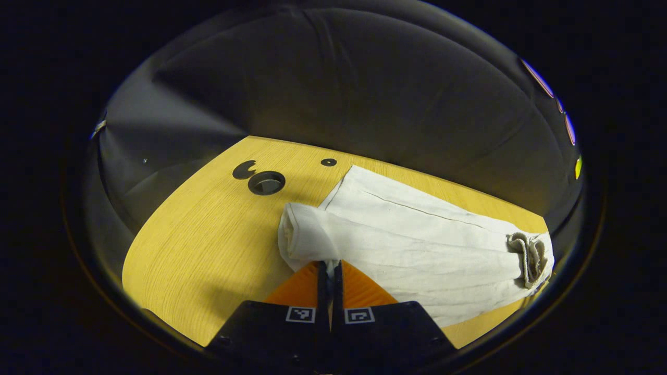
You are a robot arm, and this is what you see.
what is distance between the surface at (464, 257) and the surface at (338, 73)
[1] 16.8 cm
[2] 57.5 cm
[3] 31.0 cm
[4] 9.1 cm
[3]
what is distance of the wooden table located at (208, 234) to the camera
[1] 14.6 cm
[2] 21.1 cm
[1]
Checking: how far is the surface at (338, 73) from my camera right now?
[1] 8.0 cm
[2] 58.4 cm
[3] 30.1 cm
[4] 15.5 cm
[4]
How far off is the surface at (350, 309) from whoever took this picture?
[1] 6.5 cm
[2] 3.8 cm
[1]
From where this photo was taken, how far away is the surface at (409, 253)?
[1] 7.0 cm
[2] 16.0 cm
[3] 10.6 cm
[2]
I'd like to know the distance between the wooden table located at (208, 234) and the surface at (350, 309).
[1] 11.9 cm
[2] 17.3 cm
[2]
